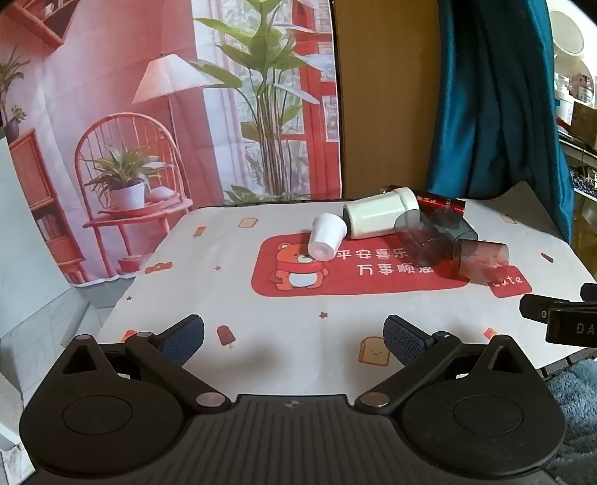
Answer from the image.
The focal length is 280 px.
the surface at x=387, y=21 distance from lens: 0.48 meters
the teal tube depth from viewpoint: no teal tube in this image
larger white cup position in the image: x=380, y=217
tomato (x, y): not in frame
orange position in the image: no orange visible
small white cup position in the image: x=326, y=237
